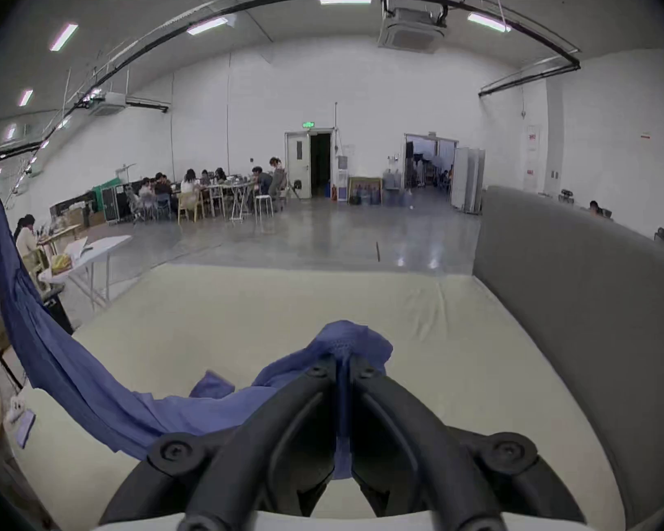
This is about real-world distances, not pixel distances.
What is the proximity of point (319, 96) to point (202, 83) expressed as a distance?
4245 mm

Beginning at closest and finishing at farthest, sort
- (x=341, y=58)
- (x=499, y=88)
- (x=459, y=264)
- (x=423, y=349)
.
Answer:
(x=423, y=349) < (x=459, y=264) < (x=499, y=88) < (x=341, y=58)

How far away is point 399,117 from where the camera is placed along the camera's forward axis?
18.947 feet

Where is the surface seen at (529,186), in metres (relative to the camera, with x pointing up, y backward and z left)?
(2.565, -5.401, -6.359)

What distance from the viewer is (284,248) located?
3078 mm

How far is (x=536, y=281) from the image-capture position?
25.33 inches

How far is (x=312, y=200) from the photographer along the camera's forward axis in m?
6.713

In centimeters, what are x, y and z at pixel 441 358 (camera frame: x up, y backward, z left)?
(-29.6, -64.5, -34.3)

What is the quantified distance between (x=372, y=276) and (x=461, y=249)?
2.587m

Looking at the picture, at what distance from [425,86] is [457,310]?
743.7 cm

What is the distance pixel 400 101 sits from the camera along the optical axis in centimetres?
555.5

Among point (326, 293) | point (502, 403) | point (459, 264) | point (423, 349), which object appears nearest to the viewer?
point (502, 403)

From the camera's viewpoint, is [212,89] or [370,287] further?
[212,89]

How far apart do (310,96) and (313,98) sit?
13.0cm

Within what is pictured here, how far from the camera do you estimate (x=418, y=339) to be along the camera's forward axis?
0.733m

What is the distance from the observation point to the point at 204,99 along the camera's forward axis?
226.22 inches

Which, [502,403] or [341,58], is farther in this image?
[341,58]

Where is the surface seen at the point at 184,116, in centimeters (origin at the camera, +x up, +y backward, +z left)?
(516.1, -597.8, 524.4)

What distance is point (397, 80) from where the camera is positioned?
206.99 inches

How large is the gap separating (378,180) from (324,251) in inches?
160.46

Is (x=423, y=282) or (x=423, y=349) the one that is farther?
(x=423, y=282)

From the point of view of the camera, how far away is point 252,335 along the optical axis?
764mm

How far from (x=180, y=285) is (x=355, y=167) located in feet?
21.063
